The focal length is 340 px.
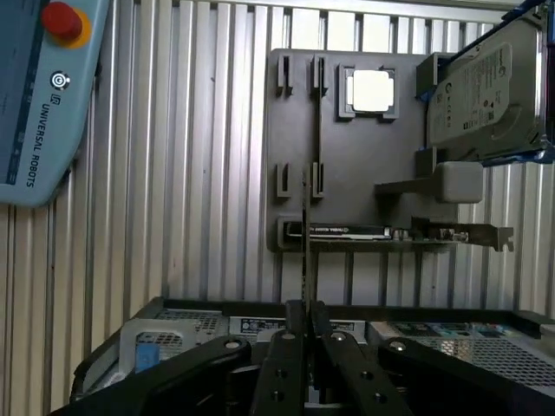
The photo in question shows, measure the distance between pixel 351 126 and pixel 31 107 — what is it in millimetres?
312

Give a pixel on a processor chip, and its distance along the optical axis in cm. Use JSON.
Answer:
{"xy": [370, 88], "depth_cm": 35.4}

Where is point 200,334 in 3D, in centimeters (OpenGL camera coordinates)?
(-6.7, -10.7, -29.9)

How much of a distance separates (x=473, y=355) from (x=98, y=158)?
40.4 cm

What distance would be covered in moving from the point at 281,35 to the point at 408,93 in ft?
0.497

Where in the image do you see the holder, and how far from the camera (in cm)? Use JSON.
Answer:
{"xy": [348, 165], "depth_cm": 36.7}

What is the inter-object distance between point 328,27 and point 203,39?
0.137 metres

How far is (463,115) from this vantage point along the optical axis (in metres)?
0.302

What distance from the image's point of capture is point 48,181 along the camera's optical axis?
0.316 m

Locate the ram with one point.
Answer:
[305,233]

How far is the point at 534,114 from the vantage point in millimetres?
229

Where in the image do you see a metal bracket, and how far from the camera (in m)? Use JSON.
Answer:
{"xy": [492, 235], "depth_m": 0.259}

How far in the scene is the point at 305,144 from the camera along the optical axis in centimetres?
36.4

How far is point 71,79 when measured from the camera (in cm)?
31.2

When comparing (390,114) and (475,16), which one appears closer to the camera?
(390,114)

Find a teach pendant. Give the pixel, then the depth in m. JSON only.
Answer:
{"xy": [42, 95], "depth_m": 0.311}

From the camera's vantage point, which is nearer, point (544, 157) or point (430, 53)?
point (544, 157)

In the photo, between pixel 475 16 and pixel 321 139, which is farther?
pixel 475 16

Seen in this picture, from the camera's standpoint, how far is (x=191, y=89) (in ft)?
1.198

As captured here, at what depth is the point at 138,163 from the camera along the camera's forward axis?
1.174ft

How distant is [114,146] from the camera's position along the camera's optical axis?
35.8 cm

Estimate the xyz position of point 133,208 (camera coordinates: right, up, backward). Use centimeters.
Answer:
(-15.0, 0.4, -35.8)
